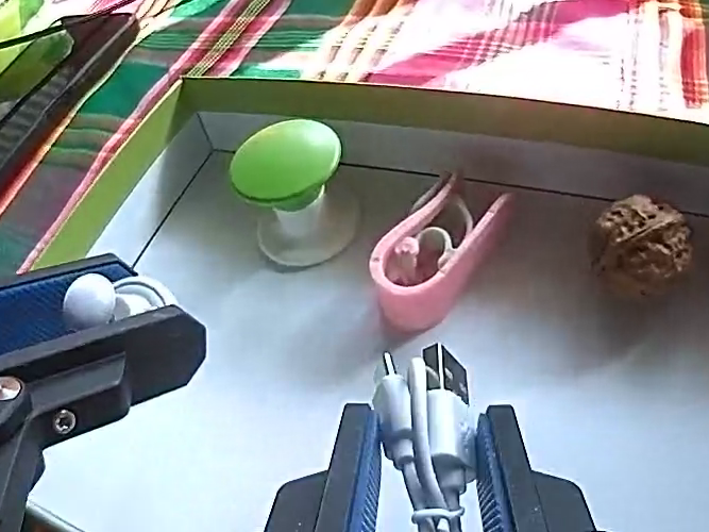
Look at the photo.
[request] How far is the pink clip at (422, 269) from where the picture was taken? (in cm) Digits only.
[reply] 17.6
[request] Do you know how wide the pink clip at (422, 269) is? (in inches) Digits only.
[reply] 0.9
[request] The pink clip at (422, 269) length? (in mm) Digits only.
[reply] 40
